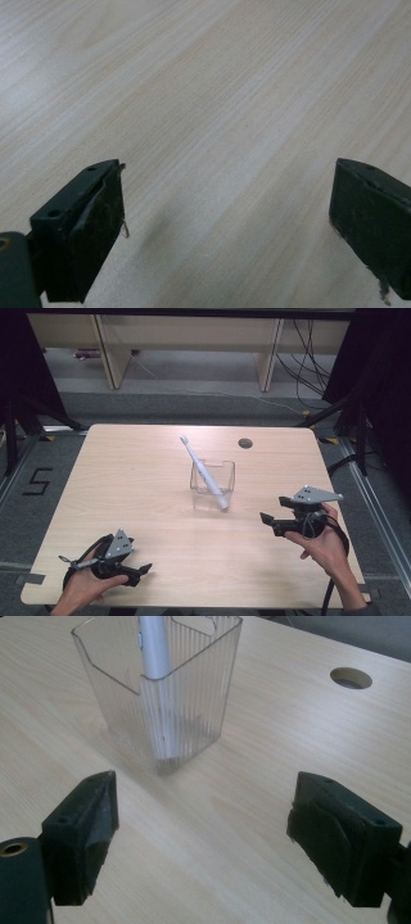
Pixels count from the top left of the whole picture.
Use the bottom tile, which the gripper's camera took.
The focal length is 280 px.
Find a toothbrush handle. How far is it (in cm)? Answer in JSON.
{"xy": [156, 648], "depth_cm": 20.7}
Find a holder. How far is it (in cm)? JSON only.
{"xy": [164, 698], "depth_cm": 18.8}
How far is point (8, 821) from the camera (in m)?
0.24
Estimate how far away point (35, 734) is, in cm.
30.0
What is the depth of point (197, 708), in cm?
22.3
